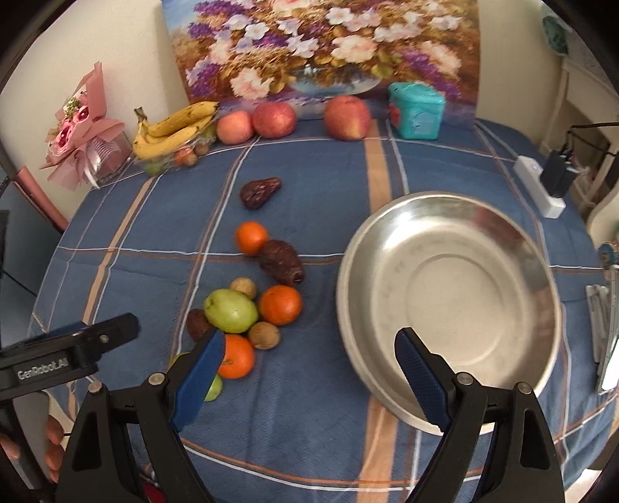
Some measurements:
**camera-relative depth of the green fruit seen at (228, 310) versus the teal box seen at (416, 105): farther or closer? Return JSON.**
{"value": "closer"}

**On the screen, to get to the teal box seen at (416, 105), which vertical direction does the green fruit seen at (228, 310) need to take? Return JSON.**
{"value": "up"}

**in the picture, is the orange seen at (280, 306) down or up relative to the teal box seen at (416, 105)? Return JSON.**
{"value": "down"}

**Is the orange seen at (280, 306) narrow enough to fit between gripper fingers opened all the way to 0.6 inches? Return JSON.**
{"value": false}

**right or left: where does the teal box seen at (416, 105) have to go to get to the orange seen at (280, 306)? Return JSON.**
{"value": "left"}

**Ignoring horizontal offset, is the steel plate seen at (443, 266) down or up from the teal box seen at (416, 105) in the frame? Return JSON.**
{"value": "down"}

